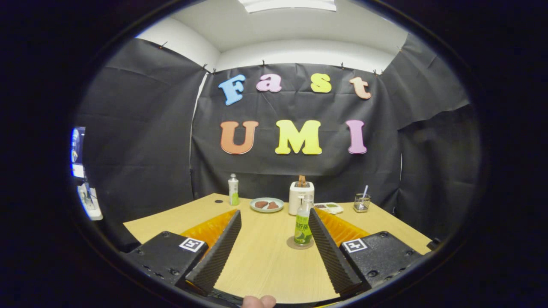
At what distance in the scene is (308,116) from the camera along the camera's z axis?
0.994 meters

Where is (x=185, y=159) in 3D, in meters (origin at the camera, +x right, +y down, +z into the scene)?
(-0.703, 0.019, 0.880)

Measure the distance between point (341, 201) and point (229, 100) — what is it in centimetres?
130.1

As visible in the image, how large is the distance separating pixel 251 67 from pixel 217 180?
1236 mm

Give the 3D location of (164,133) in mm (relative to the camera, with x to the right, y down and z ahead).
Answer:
(-776, -185, 692)

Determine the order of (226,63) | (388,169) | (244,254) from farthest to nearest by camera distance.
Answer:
(226,63) > (388,169) > (244,254)

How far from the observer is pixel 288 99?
1.014 metres

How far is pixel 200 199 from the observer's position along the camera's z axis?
72.1cm

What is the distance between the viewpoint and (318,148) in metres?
0.976

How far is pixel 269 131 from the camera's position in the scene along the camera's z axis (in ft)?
3.359

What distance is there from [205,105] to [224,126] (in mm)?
322

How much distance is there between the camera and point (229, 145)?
3.321 ft

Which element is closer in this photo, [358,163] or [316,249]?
[316,249]

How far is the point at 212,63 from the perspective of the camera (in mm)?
1049

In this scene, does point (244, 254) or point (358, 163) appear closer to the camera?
point (244, 254)

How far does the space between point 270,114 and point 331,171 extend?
670 millimetres

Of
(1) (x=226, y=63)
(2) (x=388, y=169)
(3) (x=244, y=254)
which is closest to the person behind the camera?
(3) (x=244, y=254)

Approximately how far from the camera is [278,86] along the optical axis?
102.6cm

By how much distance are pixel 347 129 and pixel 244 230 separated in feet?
3.345

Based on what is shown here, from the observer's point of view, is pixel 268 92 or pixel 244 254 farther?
pixel 268 92

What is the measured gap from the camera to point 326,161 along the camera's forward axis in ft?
3.132

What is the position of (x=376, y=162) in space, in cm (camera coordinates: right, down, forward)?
(79.1, 4.8, 89.7)

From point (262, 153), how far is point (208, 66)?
125.4 cm
